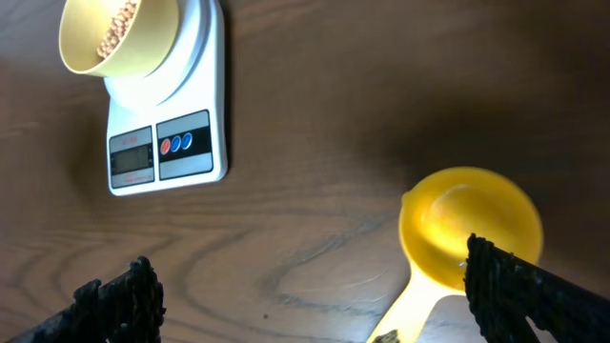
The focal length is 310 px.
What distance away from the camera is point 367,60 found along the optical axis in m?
0.233

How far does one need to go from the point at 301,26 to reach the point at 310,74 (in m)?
0.048

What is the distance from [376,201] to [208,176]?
143 millimetres

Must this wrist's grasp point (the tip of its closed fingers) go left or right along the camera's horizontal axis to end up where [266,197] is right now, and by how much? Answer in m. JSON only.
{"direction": "left", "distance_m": 0.029}

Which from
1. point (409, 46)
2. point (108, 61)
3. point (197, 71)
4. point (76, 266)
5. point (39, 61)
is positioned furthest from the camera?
point (39, 61)

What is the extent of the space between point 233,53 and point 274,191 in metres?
0.143

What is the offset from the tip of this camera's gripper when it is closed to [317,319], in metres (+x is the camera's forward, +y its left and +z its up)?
(0.122, -0.011, -0.070)

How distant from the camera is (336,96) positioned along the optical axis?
0.239 m

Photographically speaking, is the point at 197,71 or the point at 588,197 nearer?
the point at 588,197

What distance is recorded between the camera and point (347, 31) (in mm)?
245

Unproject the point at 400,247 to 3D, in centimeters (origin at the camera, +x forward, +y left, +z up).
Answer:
(20.0, -6.4, -5.0)

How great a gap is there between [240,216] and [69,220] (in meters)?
0.261

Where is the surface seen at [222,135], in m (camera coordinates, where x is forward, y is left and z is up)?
(0.269, 0.069, 0.030)

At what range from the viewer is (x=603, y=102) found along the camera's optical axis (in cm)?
16.6

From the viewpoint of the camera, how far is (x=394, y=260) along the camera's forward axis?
0.658 feet

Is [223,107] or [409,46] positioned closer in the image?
[409,46]

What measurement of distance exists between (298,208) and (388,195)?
68 millimetres

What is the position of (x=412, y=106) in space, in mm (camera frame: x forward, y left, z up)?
(212, -76, 44)

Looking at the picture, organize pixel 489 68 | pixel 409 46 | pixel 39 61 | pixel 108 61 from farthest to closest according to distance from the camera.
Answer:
pixel 39 61
pixel 108 61
pixel 409 46
pixel 489 68

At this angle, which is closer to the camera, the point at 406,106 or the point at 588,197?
the point at 588,197

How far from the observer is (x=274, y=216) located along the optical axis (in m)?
0.247

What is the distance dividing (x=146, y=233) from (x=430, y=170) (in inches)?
10.68

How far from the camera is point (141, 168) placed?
304 millimetres

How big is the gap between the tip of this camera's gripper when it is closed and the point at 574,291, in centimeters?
6.5

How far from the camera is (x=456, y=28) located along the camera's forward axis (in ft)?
0.681

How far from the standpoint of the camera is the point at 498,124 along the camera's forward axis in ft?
0.613

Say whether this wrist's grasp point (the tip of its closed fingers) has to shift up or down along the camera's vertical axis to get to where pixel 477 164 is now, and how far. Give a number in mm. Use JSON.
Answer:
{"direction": "up", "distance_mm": 38}
